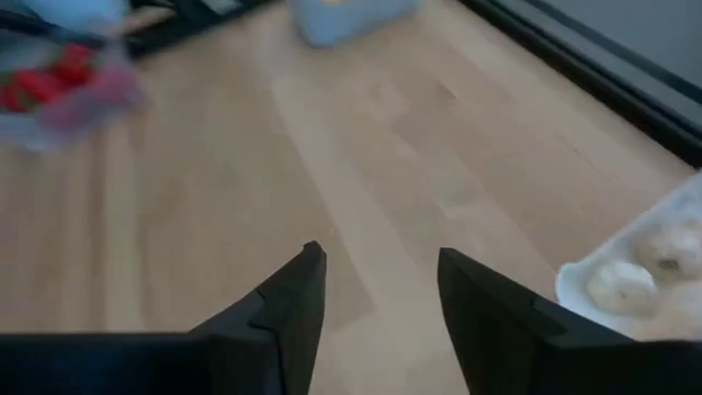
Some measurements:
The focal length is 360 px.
* **the surface at x=544, y=93 range from camera:** 38 cm
* **Euclidean the white basket at x=647, y=273–the surface at x=135, y=322:** 41 cm
* **the surface at x=680, y=91 to the surface at x=490, y=15 dist:** 23 cm
* **the white basket at x=647, y=273 depth estimate:** 23 cm
* **sensor-to-surface at x=680, y=91 distance:** 34 cm
* **the surface at x=318, y=189 depth (from camera):** 37 cm
* **lens-to-surface at x=490, y=15 distance:** 46 cm
